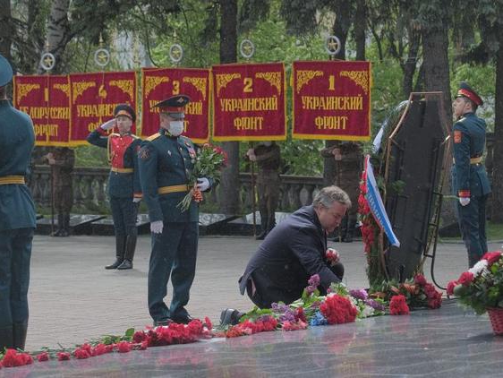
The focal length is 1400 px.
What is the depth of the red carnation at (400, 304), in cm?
1115.6
